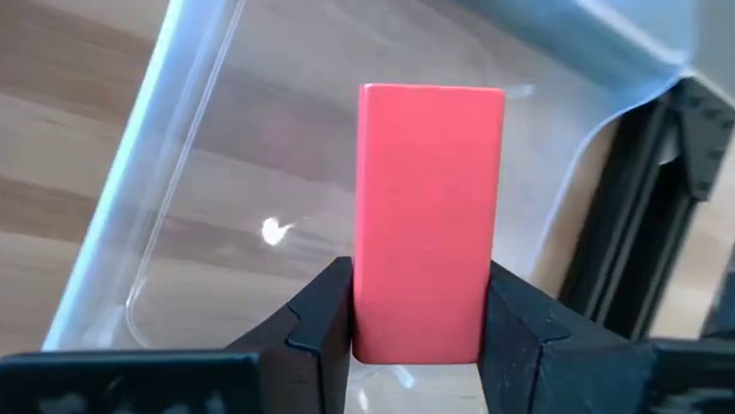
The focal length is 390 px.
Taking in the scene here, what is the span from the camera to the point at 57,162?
0.131 meters

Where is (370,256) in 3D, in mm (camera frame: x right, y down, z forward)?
(1, 10, 82)

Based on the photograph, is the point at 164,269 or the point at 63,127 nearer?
the point at 63,127

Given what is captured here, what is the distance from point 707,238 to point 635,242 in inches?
3.87

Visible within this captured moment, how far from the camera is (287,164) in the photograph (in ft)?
0.526

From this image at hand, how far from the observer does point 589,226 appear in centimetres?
23.7

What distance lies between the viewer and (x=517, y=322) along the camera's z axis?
2.71 inches

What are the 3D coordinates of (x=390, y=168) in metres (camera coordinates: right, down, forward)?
(0.005, -0.008, 0.080)

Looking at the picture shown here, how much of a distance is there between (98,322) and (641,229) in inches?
11.73

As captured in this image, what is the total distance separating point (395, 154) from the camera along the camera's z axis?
79 mm

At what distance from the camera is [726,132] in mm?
243

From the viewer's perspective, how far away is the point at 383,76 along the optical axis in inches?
6.61

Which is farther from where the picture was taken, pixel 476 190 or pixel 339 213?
pixel 339 213

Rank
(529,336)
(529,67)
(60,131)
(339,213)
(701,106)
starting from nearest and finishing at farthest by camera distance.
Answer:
(529,336) → (60,131) → (339,213) → (529,67) → (701,106)

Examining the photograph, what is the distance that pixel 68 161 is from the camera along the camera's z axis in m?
0.132

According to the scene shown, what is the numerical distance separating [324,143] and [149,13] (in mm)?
76

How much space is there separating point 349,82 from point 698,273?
31.8 centimetres

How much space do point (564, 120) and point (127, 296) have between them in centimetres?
22.8

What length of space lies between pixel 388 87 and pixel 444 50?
11.4 cm

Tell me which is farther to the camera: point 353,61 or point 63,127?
point 353,61

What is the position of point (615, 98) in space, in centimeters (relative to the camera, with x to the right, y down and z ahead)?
(14.7, -6.4, 22.5)

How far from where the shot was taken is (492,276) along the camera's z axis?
0.291ft

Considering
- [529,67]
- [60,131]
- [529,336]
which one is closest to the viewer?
[529,336]
